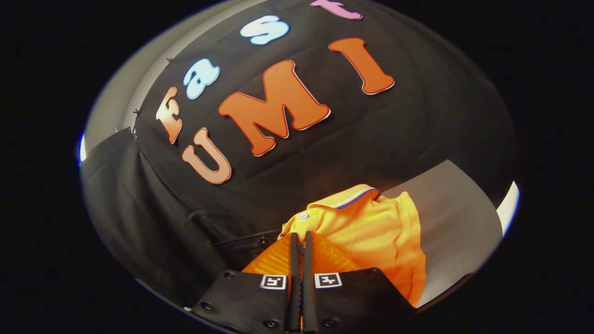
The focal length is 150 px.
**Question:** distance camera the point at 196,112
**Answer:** Approximately 538 millimeters.

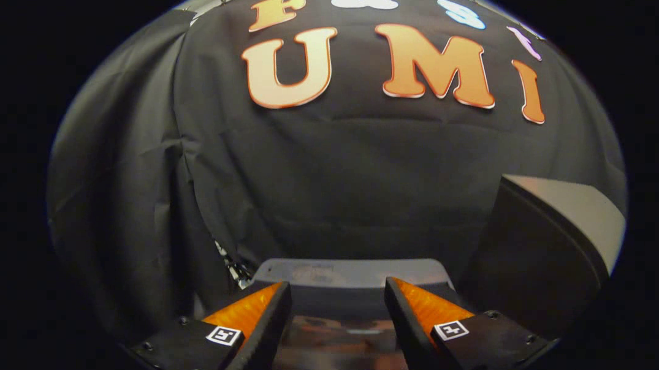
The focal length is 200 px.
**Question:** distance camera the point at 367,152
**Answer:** Approximately 566 millimeters.

